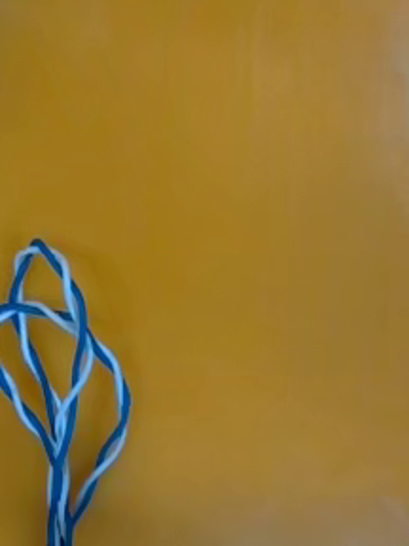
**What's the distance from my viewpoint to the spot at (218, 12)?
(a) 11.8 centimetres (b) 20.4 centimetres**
(a) 11.8 centimetres

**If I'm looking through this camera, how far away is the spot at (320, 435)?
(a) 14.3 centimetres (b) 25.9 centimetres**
(a) 14.3 centimetres

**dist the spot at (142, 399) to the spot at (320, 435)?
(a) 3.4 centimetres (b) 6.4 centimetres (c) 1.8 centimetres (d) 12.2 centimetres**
(a) 3.4 centimetres

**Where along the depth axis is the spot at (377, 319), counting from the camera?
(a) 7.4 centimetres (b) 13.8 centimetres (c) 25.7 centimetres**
(b) 13.8 centimetres

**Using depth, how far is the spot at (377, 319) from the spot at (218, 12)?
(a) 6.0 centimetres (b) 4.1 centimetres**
(a) 6.0 centimetres

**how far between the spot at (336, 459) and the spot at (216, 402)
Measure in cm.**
2.6 centimetres

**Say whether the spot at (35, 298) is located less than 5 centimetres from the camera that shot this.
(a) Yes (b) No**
(b) No

